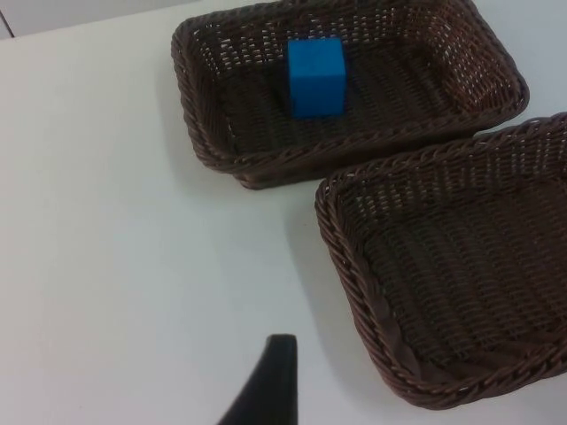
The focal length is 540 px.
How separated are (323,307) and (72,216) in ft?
0.78

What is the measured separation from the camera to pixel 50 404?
399 millimetres

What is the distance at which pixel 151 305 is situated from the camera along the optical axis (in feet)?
1.44

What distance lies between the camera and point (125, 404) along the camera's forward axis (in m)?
0.40

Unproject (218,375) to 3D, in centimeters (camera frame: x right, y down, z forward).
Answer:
(-5.1, 11.5, 40.9)

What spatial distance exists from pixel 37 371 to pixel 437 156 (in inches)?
13.84

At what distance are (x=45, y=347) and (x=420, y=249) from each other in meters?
0.31

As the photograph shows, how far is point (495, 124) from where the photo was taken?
0.46 meters

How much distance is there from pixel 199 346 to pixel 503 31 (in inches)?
18.86

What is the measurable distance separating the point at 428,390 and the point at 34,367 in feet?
0.94

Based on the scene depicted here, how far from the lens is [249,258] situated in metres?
0.46

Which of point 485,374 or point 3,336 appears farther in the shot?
point 3,336

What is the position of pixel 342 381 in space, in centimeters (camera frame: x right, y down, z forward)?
(4.1, 11.8, 40.6)

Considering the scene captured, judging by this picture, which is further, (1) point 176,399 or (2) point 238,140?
(2) point 238,140

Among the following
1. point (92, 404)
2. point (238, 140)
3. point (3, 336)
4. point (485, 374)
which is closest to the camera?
point (485, 374)

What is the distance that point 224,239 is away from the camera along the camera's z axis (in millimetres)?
471

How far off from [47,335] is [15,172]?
172mm

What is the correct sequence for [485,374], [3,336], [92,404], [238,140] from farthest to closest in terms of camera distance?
[238,140] → [3,336] → [92,404] → [485,374]

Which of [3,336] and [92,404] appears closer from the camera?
[92,404]

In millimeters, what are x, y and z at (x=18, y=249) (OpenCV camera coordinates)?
(-229, 23, 467)

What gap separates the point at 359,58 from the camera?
1.864 feet

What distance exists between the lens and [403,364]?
0.35m

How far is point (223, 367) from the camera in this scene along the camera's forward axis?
0.41 meters
